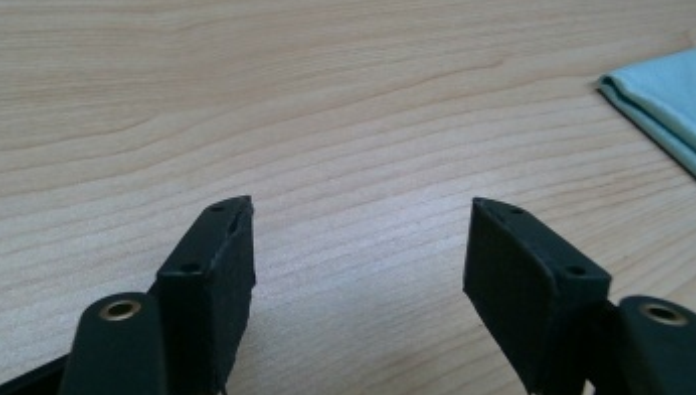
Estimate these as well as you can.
**Question:** Work out how far the point at <359, 19> is from the camera's viewpoint. [m] No need to be exact.
**Answer:** Depth: 0.21 m.

**Question:** Work out how far the point at <509, 232> is from the camera's viewpoint. [m] No need to be exact.
**Answer:** Depth: 0.08 m.

**Question:** Work out how far the point at <411, 279> is from the camera's viewpoint. [m] No need to be exact.
**Answer:** Depth: 0.13 m.

**Question:** Work out how far the point at <600, 87> is from the camera's viewpoint. [m] No need to be exact.
**Answer:** Depth: 0.21 m.

